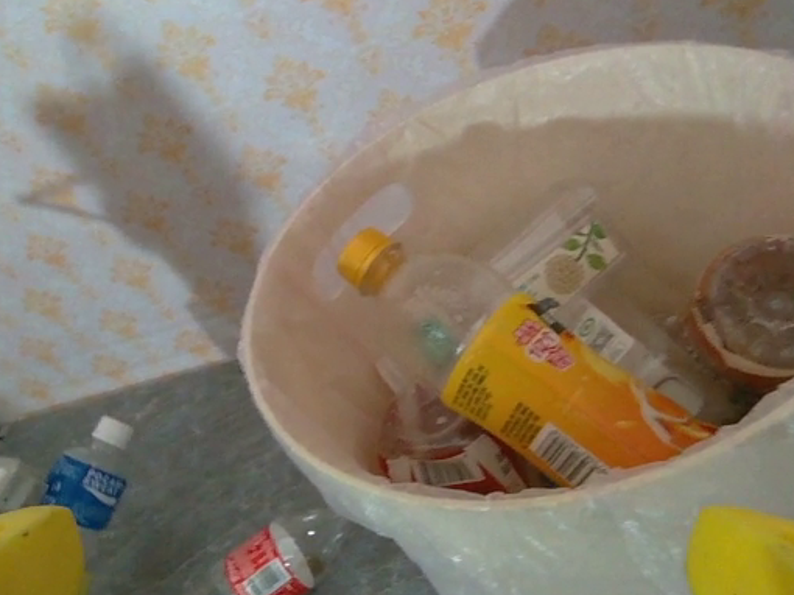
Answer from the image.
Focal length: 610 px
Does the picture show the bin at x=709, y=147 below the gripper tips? No.
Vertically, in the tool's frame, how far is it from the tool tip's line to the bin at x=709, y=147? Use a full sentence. In end-effector coordinates, the vertical delta from the gripper's pointing axis to the bin is 1.0 centimetres up.
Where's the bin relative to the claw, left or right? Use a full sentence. To grasp the bin, the jaws have to slide right.
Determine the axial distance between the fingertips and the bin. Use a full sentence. The forward distance from the fingertips along the tool axis to the bin is 24.5 centimetres.
